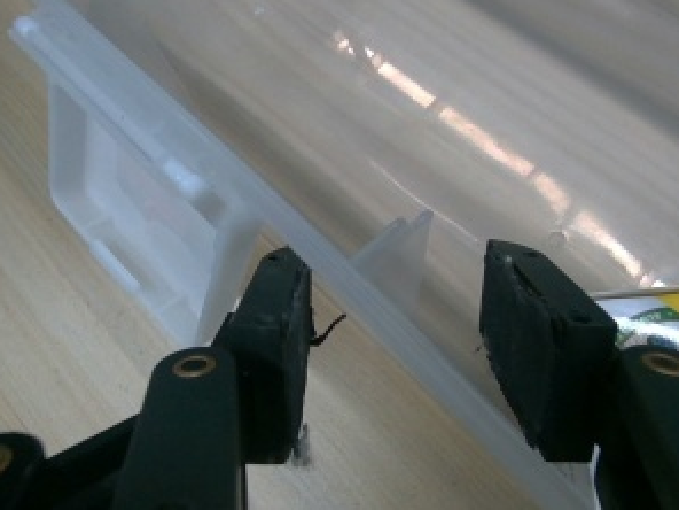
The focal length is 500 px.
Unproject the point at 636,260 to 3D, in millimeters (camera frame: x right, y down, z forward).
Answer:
(104, 2, 171)

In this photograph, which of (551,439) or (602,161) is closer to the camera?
(551,439)

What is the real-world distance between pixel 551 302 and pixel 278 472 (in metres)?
0.124

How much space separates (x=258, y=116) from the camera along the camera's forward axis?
20.8 cm

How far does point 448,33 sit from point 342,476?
0.178m

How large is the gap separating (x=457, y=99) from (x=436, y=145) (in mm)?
22

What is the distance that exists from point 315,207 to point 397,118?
0.050m

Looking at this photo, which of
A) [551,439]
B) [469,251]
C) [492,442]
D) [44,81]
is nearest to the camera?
[551,439]

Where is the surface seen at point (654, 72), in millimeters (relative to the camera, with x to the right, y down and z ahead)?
(125, -72, 191)

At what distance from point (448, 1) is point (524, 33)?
3.6 centimetres

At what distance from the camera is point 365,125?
0.657ft

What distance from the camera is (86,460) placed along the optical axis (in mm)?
62

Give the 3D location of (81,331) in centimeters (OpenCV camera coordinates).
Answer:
(-9.7, 2.9, 19.1)

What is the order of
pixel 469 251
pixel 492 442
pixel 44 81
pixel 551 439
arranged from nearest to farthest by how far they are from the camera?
pixel 551 439 < pixel 492 442 < pixel 469 251 < pixel 44 81

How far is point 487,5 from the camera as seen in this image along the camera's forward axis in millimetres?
210

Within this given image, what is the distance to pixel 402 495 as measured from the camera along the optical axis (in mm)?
160

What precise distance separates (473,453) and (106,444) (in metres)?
0.128

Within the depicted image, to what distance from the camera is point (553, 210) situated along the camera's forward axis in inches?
7.09

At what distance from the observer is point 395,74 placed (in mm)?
205

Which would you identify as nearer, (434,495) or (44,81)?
(434,495)

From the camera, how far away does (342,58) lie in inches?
8.30

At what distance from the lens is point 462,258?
17.9 centimetres

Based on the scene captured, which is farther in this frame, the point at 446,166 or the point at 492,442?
the point at 446,166
